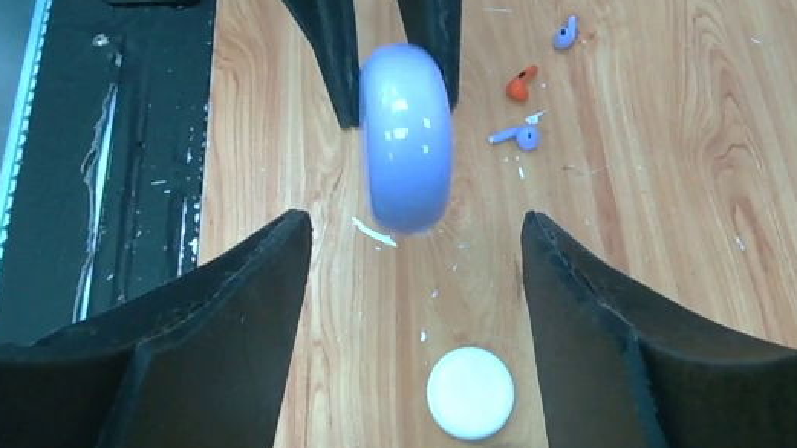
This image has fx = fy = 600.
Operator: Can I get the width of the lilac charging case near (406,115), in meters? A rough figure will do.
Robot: Just about 0.02 meters.
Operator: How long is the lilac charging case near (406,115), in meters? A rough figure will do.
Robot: 0.05 meters end to end.
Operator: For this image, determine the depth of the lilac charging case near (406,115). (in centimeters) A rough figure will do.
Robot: About 14 centimeters.
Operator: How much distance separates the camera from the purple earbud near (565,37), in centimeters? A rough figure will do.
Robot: That's 43 centimeters.
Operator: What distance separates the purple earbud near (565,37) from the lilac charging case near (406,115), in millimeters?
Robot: It comes to 322 millimeters.
